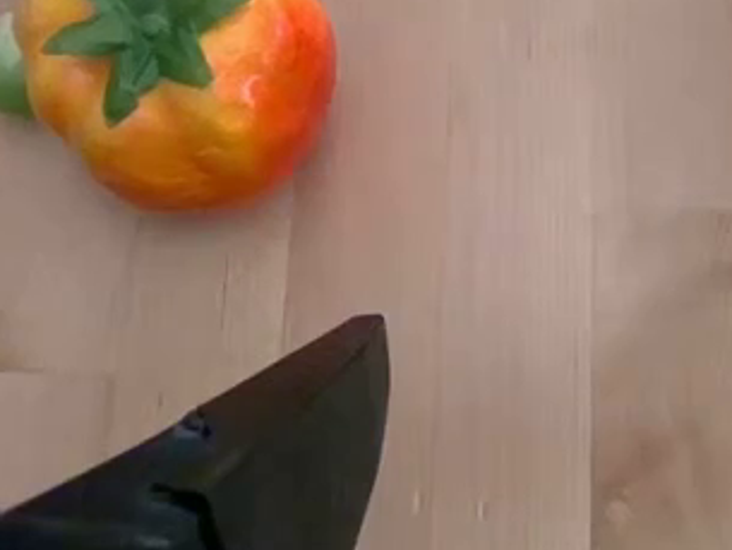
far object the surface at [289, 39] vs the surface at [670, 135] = surface at [670, 135]
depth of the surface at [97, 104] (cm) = 20.2
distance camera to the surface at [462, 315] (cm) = 23.9
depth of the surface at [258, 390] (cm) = 8.8
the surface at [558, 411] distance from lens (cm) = 23.0
